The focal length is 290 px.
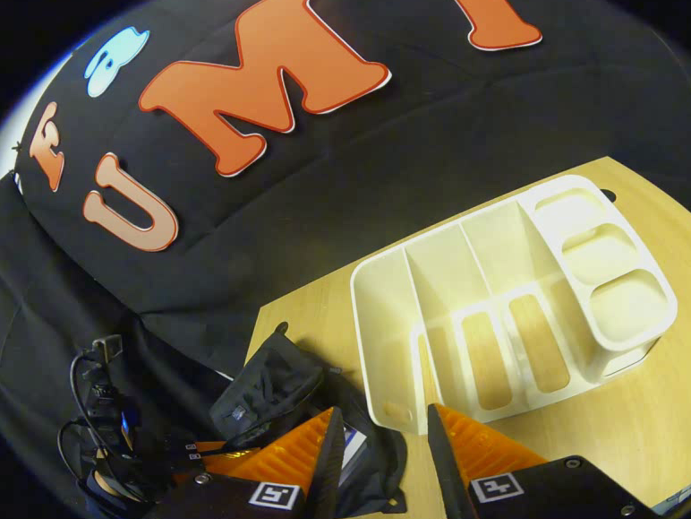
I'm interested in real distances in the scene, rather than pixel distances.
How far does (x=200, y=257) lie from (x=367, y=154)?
1.602 ft

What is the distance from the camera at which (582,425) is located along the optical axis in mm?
198

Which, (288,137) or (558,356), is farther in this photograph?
(288,137)

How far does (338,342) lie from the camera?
0.560 m

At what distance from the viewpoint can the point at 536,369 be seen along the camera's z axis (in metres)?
0.289

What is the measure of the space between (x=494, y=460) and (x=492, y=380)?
1.004ft

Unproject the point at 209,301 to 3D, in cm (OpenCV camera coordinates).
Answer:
(-43.0, 13.8, 82.1)

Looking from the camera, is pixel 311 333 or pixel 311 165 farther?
pixel 311 333

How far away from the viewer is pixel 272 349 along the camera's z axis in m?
0.542

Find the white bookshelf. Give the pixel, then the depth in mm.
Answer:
(506, 307), 372 mm

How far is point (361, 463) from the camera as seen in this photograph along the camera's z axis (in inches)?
12.20

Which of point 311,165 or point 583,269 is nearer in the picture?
point 583,269

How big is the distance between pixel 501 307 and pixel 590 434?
0.829 feet

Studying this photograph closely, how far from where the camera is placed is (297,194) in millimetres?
538

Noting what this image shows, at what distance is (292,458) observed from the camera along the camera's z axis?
0.084 meters

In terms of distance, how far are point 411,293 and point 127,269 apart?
79.5 centimetres

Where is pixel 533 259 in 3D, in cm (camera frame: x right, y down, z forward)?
(24.6, -0.6, 32.2)

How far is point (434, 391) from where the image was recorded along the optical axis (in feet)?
1.181
